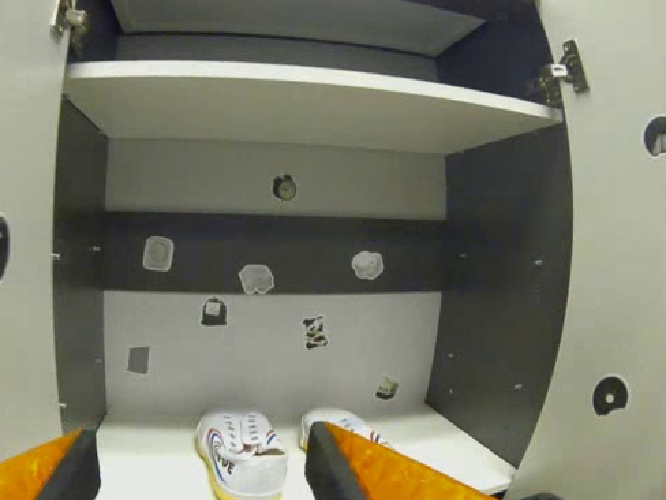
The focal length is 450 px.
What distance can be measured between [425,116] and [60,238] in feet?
1.349

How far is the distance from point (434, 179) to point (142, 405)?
0.575 metres

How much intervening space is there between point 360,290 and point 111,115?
42.6cm

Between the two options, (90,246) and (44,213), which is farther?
(90,246)

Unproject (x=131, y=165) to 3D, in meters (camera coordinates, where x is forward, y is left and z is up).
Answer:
(0.525, 0.264, 0.128)

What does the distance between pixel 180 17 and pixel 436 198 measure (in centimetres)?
47.9

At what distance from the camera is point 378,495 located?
0.102 m

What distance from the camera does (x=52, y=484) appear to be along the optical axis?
0.087 meters

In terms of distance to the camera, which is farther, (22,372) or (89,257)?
(89,257)

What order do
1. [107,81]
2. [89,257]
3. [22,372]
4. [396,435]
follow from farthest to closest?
[396,435] > [89,257] > [107,81] > [22,372]

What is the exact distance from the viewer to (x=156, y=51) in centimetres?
52.4

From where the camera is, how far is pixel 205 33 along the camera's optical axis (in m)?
0.545

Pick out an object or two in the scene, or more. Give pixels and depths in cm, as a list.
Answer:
- shoe cabinet [284, 107]: 43.6 cm

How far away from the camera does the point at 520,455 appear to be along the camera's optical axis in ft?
1.469

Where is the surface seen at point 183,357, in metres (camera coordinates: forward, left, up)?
(0.556, 0.197, -0.170)

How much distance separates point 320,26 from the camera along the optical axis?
55.8 cm

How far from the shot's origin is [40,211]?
27.3 cm

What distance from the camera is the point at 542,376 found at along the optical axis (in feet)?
1.474
